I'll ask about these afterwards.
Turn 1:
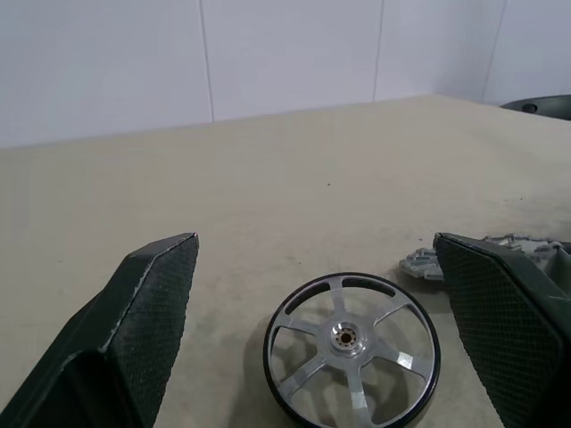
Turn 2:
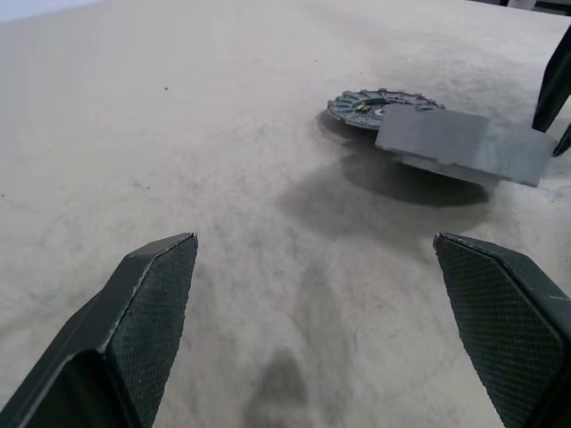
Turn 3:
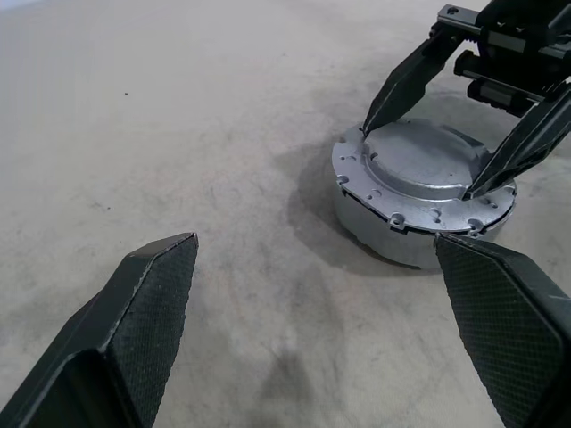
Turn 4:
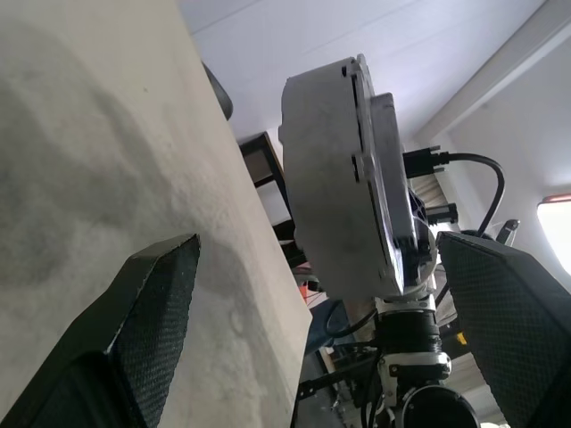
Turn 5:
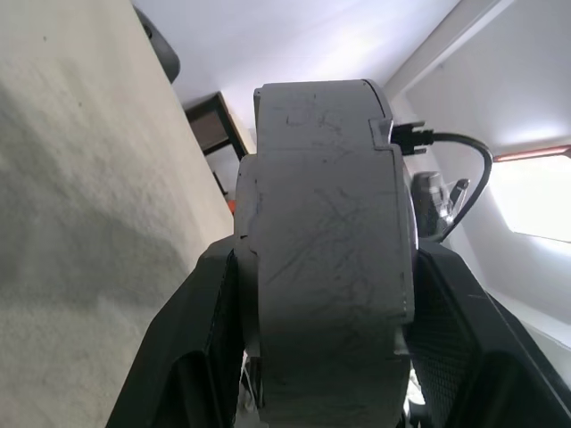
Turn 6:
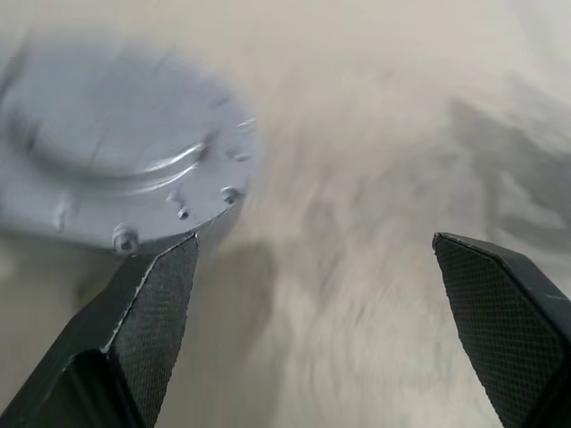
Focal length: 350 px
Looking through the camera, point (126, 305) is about 62 mm away.
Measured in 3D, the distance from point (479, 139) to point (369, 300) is 188 mm.
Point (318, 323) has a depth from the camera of 157 mm.
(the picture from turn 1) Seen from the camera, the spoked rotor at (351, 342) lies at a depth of 168 mm.
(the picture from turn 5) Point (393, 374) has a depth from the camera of 75 mm.
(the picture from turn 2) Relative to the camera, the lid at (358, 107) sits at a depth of 287 mm.
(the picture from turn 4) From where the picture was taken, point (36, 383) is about 52 mm away.
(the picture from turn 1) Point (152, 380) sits 69 mm from the camera.
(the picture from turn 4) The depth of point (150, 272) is 70 mm.
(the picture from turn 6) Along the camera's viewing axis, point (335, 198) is 197 mm out.
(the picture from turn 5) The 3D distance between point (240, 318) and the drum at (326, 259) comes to 27 mm.
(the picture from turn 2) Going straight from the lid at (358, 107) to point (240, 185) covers 121 mm.
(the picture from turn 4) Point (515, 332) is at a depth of 69 mm.
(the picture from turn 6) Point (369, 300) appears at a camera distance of 172 mm.
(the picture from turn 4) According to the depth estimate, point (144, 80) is 362 mm from the camera.
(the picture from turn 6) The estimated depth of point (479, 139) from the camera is 280 mm.
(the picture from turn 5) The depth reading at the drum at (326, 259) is 72 mm.
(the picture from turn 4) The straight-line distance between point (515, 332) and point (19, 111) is 214 mm.
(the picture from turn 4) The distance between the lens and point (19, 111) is 166 mm.
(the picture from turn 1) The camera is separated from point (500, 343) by 73 mm.
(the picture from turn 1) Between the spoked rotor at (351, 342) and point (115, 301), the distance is 130 mm.
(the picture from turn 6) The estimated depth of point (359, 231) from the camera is 191 mm.
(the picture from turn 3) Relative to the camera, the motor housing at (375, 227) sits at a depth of 174 mm.
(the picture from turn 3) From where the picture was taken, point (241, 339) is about 166 mm away.
